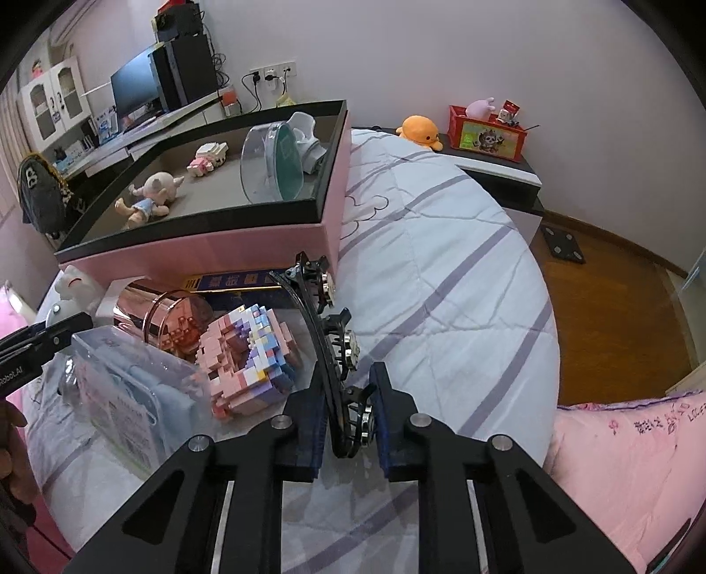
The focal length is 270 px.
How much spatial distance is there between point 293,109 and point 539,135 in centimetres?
136.4

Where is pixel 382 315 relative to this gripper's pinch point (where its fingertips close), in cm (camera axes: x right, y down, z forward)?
(1.8, -3.0, 1.7)

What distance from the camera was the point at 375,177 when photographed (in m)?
0.23

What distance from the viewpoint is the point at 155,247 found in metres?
0.14

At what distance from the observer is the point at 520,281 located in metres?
0.15

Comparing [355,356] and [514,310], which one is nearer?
[355,356]

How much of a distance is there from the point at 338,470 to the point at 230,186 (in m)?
0.27

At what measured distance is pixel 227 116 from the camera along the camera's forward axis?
3.441ft

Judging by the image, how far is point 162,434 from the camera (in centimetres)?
7.5

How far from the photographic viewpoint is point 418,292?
15.3cm

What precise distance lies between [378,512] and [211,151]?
37.1cm

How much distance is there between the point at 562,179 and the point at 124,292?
1752mm

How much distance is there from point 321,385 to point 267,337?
0.04m

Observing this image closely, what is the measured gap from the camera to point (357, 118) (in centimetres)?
111.7

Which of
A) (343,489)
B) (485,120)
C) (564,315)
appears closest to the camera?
(343,489)

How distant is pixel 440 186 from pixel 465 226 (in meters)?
0.06

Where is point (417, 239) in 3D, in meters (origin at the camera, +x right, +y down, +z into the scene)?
(0.047, -0.043, 0.179)

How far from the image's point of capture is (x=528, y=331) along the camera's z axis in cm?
13.2

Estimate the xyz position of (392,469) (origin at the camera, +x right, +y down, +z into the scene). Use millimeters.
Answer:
(12, 44, 61)

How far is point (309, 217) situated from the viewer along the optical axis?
124mm

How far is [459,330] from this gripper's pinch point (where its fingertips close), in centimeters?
6.3

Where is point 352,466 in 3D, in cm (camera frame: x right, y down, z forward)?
(0.2, 6.9, 10.1)

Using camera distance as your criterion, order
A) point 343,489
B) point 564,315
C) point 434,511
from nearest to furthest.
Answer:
point 434,511, point 343,489, point 564,315

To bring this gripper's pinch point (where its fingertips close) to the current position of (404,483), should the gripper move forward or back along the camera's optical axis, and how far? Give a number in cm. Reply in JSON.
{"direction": "back", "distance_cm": 3.5}

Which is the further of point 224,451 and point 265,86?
point 265,86

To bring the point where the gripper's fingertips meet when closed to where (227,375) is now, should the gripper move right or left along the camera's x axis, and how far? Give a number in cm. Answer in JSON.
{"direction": "left", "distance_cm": 5.5}
